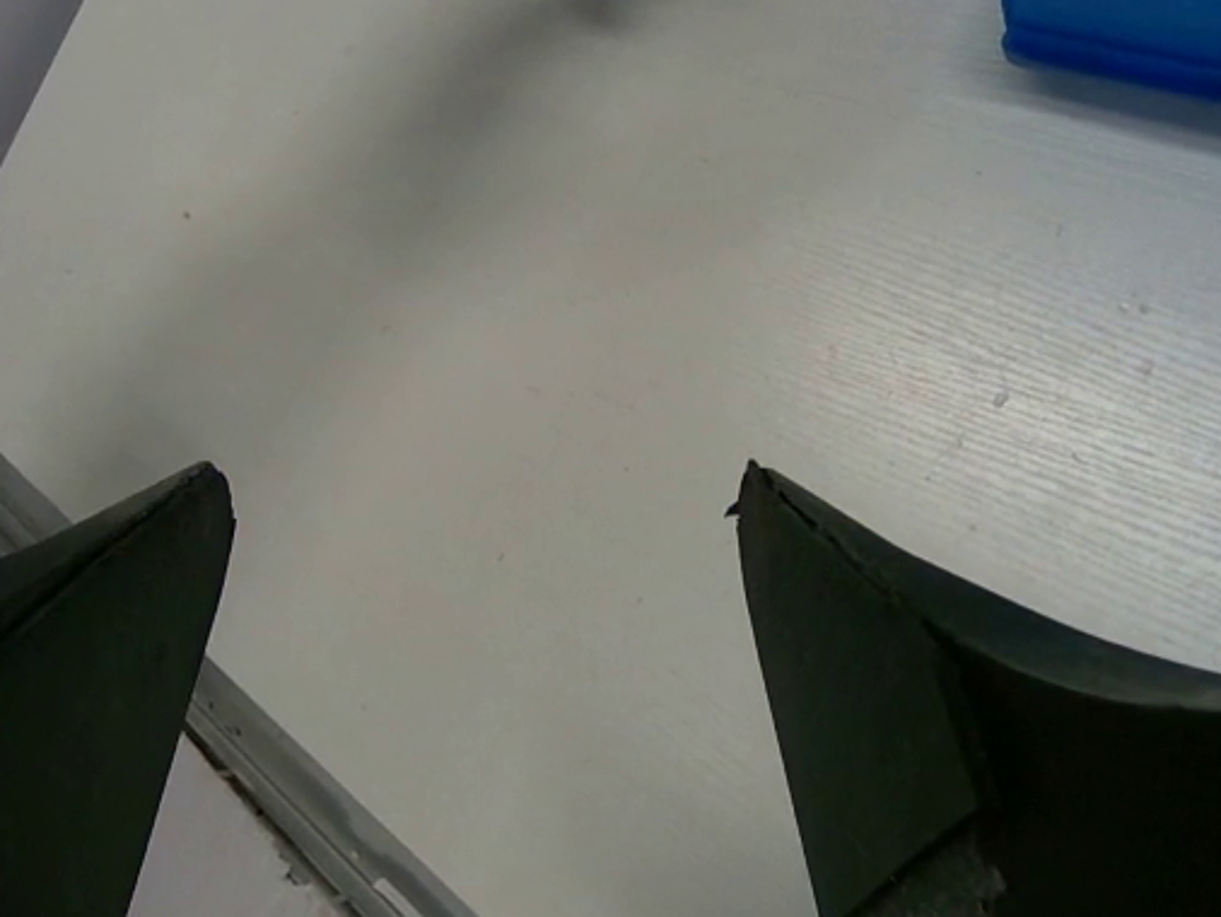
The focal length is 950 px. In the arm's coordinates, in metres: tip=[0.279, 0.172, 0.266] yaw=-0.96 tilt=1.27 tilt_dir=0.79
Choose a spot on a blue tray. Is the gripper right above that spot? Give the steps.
Blue tray: pixel (1181, 8)
Spot straight below the gripper: (839, 614)
Error right in the picture ≈ 0.138 m
Error up in the picture ≈ 0.180 m
Picture right, in the arm's axes = (cos(yaw), sin(yaw)) = (cos(-0.96), sin(-0.96)) = (0.574, -0.819)
Picture up, in the arm's axes = (-sin(yaw), cos(yaw)) = (0.819, 0.574)
Move = error right · picture right + error up · picture up = 0.138 · (0.574, -0.819) + 0.180 · (0.819, 0.574) = (0.227, -0.010) m
Goal = tip + move = (0.279, 0.172) + (0.227, -0.010) = (0.506, 0.162) m
Distance to move = √(0.227² + (-0.010)²) = 0.227 m
Lined up (within 0.02 m)? 0.227 ≥ 0.02, so no
